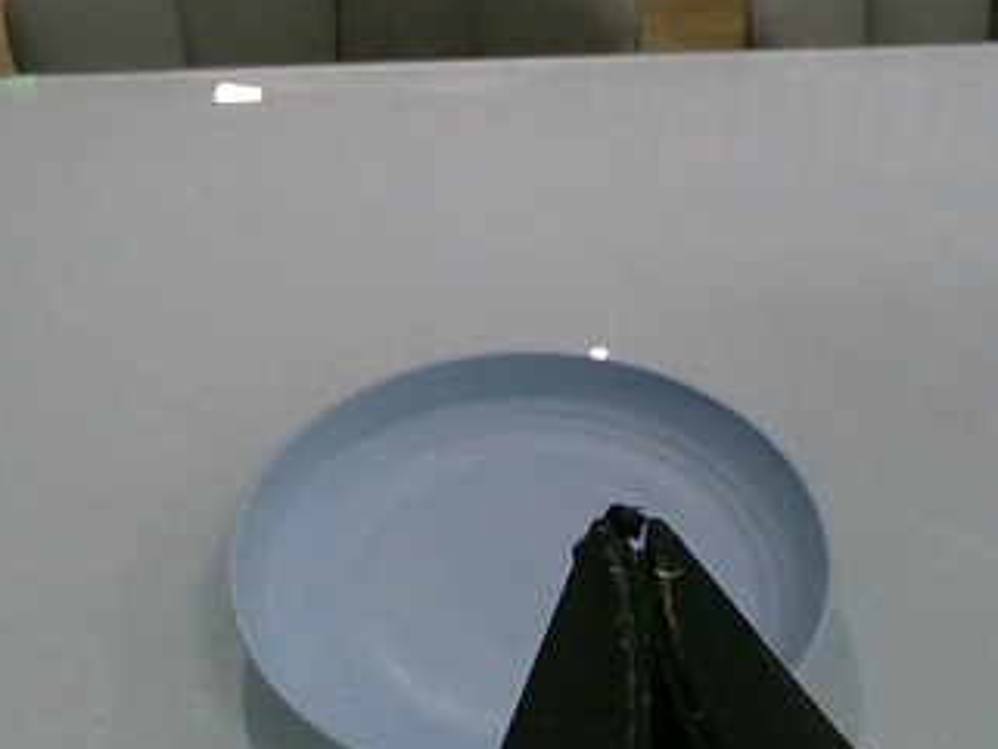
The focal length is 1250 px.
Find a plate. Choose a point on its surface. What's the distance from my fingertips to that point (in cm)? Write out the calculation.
Where the fingertips would meet: at (595, 514), depth ≈ 10.2 cm
Plate: at (424, 536), depth ≈ 45.0 cm
Forward = object depth − fingertip depth = 45.0 − 10.2 = 34.8 cm
Right of the fingertips ≈ -3.1 cm
Down from the fingertips ≈ 8.1 cm
Straight-line distance = √(forward² + right² + down²) = √(34.8² + (-3.1)² + 8.1²) = 35.9 cm
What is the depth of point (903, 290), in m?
0.586
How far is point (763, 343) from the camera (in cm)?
55.0
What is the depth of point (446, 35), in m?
1.002
